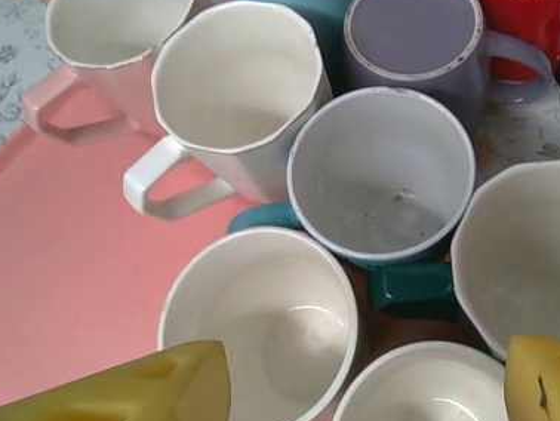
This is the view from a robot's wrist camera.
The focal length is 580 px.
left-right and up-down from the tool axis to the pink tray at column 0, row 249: 23.2 centimetres to the left / 14.7 centimetres down.
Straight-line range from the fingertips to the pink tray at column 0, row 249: 36.5 centimetres.
